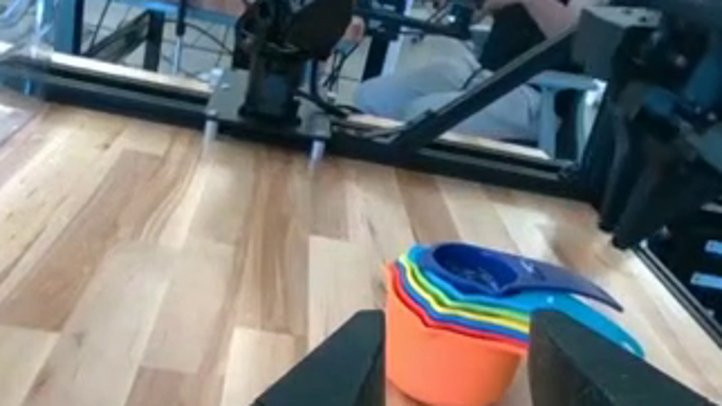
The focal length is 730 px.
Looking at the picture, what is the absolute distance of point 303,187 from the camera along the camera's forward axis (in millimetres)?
663

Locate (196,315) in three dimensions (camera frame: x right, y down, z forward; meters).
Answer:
(-0.097, 0.066, 0.433)

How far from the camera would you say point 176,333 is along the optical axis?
412mm

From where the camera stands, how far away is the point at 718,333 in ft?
1.821

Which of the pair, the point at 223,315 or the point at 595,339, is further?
the point at 223,315

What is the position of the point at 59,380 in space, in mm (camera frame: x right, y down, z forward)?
(-145, 86, 354)

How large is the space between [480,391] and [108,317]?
0.690 ft

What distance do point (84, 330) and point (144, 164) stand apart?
25.4cm

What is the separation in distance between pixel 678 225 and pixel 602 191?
10.9 centimetres

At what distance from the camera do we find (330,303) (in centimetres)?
47.7

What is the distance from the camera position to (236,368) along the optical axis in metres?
0.392

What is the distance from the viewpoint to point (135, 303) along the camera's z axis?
0.430m

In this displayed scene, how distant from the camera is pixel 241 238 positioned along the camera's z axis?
21.19 inches

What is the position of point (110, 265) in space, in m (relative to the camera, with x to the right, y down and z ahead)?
(-0.157, 0.040, 0.465)

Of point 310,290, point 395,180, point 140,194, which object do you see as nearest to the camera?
point 310,290

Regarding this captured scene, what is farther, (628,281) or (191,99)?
(191,99)

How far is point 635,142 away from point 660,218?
0.049 metres

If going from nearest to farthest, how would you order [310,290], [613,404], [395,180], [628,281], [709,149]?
[613,404], [709,149], [310,290], [628,281], [395,180]

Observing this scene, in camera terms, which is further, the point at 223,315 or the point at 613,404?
the point at 223,315

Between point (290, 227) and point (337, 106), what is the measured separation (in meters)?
0.258

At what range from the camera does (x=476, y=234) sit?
64.6 centimetres

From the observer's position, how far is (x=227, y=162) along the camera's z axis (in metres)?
0.676
